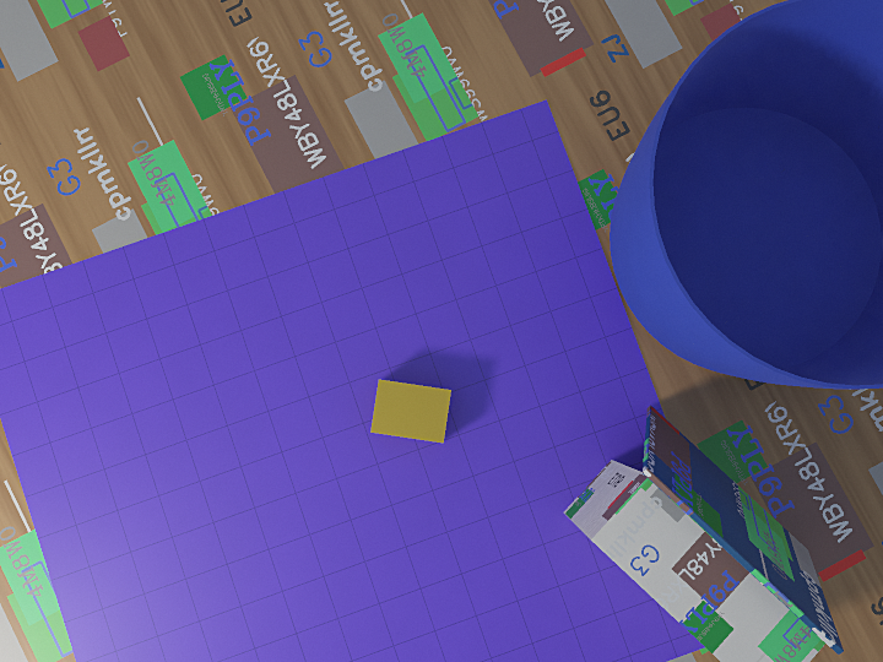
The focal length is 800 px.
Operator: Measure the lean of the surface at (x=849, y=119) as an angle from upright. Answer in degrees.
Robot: 6
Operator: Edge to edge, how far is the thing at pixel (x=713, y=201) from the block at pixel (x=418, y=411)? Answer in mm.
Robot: 133
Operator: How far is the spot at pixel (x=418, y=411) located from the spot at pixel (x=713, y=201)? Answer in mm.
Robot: 252
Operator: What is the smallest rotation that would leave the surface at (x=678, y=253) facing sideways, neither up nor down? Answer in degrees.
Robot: 90
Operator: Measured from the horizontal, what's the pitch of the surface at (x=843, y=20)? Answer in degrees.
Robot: 88
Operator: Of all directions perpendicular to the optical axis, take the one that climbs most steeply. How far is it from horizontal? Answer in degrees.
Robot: 4
